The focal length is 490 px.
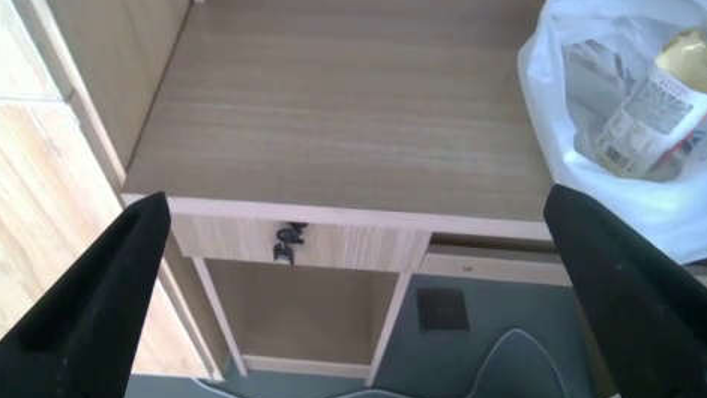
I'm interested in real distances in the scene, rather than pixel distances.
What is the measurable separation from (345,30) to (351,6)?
0.176 ft

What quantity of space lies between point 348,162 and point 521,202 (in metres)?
0.174

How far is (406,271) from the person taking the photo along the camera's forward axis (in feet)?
1.981

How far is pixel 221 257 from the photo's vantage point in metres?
0.580

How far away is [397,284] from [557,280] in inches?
7.71

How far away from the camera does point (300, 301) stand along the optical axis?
1047 millimetres

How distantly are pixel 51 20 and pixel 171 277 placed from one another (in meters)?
0.380

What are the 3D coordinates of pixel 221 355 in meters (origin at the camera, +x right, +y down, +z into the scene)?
(-0.264, 0.316, 0.962)

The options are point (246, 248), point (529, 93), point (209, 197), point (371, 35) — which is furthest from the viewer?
point (371, 35)

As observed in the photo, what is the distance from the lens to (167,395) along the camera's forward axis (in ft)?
3.321

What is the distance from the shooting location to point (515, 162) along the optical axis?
53.2 cm

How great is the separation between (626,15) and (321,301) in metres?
0.736

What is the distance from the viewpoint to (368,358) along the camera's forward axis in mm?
993

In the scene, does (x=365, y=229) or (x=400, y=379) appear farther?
(x=400, y=379)

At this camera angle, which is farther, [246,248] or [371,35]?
[371,35]

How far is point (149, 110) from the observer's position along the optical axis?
21.14 inches

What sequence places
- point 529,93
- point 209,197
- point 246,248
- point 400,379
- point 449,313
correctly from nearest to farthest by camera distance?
point 209,197
point 529,93
point 246,248
point 400,379
point 449,313

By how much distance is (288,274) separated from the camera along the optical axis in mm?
1079

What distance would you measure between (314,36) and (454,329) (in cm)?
78.6

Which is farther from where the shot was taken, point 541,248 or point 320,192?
point 541,248

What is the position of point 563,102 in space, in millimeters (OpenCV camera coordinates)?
(193, -87, 478)

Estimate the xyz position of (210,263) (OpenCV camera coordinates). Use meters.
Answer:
(-0.199, 0.092, 0.678)

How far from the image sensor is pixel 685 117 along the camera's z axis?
0.464 metres
